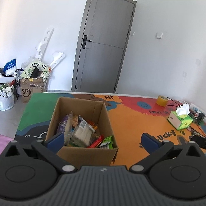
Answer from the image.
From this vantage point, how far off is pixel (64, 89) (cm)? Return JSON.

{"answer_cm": 199.6}

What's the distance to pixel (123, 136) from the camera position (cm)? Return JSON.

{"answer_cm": 40.6}

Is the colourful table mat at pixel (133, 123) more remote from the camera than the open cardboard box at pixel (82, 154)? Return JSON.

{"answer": true}

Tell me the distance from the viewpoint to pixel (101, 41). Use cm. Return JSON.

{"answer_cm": 176.5}

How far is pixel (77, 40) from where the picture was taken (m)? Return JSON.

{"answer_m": 1.648}

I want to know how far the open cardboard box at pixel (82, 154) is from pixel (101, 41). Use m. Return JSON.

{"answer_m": 1.916}

